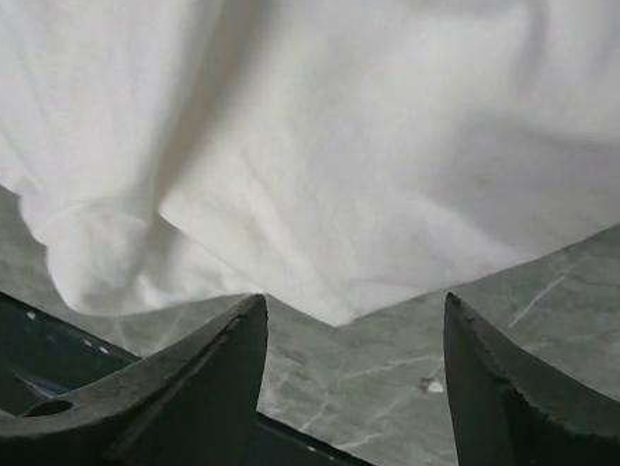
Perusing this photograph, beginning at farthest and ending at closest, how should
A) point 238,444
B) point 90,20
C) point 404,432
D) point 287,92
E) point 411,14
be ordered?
point 404,432 > point 90,20 > point 287,92 > point 411,14 > point 238,444

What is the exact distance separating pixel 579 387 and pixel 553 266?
0.346ft

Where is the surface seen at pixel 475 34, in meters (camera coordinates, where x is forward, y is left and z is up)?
(0.150, -0.046, 0.055)

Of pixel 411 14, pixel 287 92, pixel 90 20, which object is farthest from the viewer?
pixel 90 20

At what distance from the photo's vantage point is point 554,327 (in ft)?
0.624

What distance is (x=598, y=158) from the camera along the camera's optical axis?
6.07 inches

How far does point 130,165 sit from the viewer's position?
219mm

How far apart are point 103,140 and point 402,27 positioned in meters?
0.124

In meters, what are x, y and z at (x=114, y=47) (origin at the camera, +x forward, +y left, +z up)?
(0.209, 0.070, 0.067)

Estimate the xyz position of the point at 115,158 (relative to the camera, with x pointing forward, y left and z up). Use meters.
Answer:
(0.220, 0.073, 0.028)

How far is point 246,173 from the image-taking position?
0.691 feet

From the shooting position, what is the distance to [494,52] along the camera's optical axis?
0.150 meters

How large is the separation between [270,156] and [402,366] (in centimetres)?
10.5

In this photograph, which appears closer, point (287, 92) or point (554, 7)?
point (554, 7)

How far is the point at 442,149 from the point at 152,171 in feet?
0.370

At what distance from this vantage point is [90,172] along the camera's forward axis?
22.9cm

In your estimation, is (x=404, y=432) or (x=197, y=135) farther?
(x=404, y=432)

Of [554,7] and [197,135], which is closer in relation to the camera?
[554,7]

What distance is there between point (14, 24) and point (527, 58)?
0.637ft

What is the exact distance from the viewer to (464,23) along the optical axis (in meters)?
0.150

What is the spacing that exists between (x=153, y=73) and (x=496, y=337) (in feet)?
0.495

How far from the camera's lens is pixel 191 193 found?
9.01 inches

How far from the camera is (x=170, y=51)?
19.3cm
